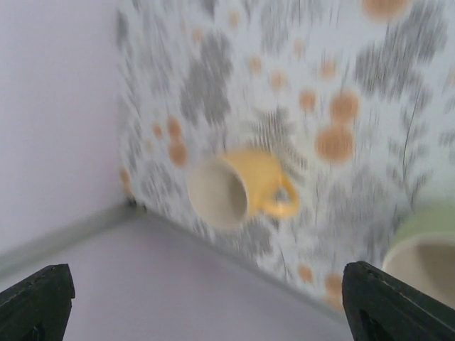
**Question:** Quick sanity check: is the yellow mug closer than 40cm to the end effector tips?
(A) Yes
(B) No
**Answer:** (A)

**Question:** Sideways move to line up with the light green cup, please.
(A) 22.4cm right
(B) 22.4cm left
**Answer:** (A)

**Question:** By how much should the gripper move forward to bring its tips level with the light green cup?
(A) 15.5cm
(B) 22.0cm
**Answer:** (A)

